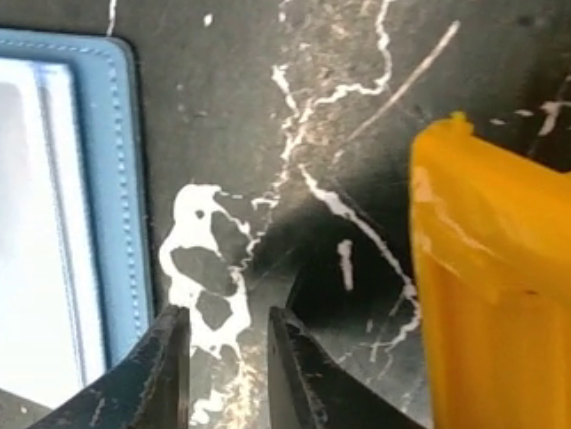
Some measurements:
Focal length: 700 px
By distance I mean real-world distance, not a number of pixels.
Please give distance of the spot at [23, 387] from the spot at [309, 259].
9.8 centimetres
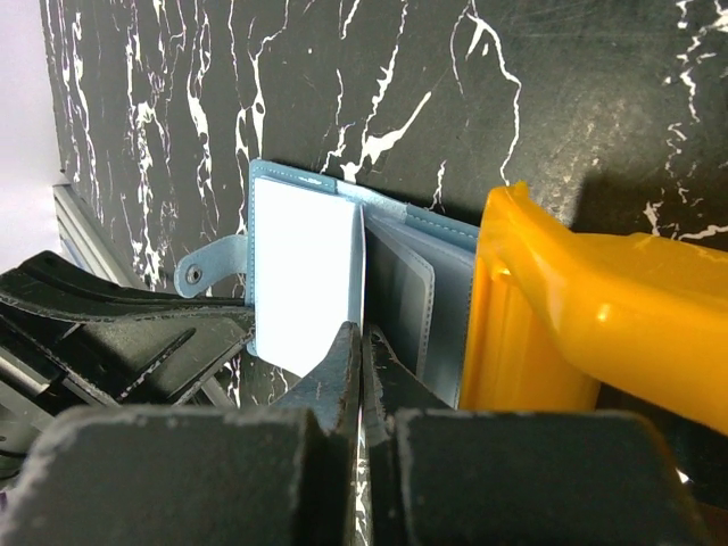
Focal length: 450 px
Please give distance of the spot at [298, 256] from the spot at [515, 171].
9.9 centimetres
